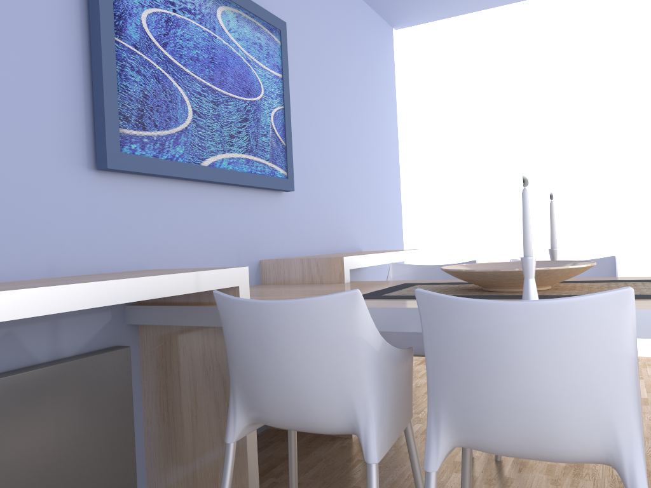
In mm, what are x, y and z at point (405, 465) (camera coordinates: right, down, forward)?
(323, 889, 2261)

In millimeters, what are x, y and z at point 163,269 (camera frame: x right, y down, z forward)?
(-583, 92, 2025)

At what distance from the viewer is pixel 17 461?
1556 millimetres

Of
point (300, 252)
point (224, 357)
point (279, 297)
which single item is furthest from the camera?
point (300, 252)

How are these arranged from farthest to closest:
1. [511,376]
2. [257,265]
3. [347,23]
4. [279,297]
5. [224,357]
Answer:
[347,23], [257,265], [279,297], [224,357], [511,376]

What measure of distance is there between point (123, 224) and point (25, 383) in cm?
65

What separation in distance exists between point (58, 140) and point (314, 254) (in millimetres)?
1755

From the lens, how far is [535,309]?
111cm

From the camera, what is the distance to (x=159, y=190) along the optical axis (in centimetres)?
220

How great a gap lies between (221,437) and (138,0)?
1.59 metres

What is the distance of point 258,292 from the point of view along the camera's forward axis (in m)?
2.31

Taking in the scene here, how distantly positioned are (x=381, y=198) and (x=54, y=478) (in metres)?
3.14

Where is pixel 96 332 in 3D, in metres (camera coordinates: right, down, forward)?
(-0.77, 0.30, 1.91)

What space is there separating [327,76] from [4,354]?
8.45 ft

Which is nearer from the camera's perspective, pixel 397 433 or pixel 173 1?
pixel 397 433

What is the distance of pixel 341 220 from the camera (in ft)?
12.1

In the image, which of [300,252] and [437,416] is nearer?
[437,416]

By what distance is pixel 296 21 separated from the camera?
3.26 meters

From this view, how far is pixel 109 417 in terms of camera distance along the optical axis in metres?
1.84

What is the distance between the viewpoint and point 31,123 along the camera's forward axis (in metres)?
1.73

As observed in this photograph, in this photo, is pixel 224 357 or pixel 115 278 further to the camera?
pixel 224 357

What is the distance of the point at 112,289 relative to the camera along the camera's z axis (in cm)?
140

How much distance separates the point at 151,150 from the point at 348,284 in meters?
1.00
